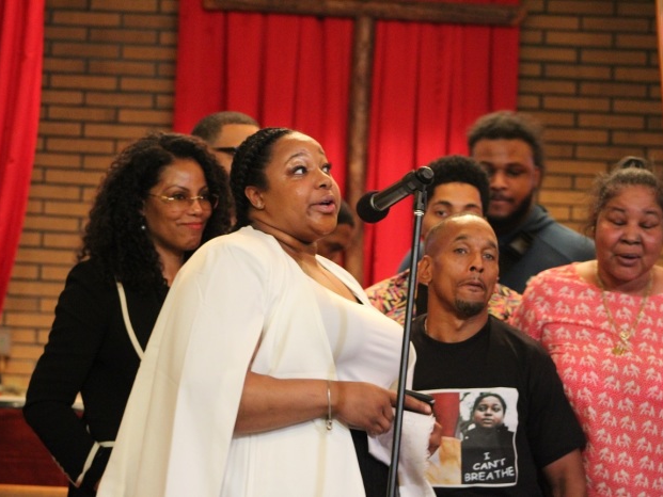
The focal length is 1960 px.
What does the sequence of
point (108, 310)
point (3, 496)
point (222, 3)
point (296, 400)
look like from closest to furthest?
point (296, 400) → point (108, 310) → point (3, 496) → point (222, 3)

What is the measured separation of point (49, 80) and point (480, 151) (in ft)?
12.8

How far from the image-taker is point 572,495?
17.1 feet

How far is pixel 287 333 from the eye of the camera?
13.5ft

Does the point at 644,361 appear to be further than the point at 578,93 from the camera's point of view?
No

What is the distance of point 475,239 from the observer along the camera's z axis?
5531 millimetres

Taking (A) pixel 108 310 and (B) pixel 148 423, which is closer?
(B) pixel 148 423

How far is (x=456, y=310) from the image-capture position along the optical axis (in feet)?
17.7

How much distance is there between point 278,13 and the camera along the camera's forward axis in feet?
34.7

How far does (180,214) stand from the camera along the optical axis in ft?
18.0

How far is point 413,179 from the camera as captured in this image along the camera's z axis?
423 cm

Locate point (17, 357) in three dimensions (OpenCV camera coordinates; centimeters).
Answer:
(-168, 59, 1054)

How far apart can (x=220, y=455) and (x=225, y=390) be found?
0.44ft

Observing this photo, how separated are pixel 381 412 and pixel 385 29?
6.60 m

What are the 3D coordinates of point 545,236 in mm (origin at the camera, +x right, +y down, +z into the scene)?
(813, -47, 7466)

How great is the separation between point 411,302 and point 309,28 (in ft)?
21.8

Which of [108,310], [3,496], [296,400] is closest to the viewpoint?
[296,400]

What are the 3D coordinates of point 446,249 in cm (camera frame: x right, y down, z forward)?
(33, 0, 556)

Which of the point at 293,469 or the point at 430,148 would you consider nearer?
the point at 293,469

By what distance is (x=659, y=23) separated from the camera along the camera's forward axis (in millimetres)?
2830

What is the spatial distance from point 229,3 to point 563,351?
17.5 feet

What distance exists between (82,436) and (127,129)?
19.9 ft

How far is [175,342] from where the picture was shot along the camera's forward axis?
404cm
